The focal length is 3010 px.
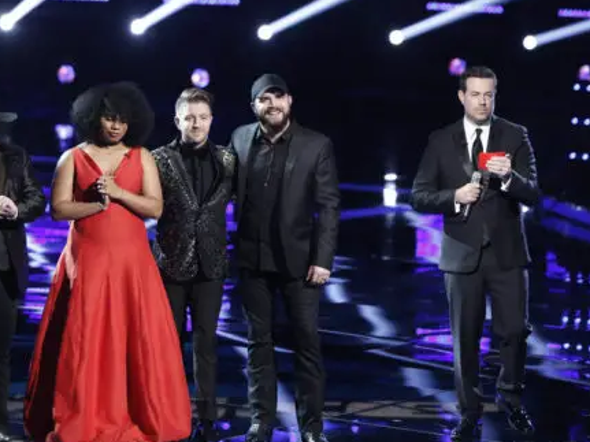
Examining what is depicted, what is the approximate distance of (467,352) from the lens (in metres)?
15.7

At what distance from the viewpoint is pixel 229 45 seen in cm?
6861

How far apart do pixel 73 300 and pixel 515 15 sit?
171 feet

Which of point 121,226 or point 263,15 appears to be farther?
point 263,15

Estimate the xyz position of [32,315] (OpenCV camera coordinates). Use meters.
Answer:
(-1.98, 0.71, 22.75)

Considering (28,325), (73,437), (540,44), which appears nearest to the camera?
(73,437)

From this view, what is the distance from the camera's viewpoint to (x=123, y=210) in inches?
574

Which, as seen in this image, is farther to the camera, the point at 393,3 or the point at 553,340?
the point at 393,3

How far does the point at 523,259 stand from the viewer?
51.5ft

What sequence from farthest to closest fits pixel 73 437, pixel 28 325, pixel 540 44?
pixel 540 44 > pixel 28 325 > pixel 73 437

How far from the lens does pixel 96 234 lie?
47.8 feet

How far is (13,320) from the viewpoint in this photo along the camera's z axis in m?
14.6

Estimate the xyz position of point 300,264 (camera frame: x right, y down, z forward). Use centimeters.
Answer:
(3, 22, 1483)

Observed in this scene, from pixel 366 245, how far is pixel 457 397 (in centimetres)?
1735

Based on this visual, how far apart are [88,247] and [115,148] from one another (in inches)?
19.9

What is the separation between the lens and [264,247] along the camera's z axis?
1486cm

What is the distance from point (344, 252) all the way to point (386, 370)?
1264 centimetres

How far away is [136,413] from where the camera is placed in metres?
14.6

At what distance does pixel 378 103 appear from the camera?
7676cm

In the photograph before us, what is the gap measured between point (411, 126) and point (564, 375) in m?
50.7

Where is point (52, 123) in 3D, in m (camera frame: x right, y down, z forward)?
(-5.24, -2.10, 65.21)

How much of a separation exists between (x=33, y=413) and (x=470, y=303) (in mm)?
2410

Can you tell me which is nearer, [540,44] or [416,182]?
[416,182]
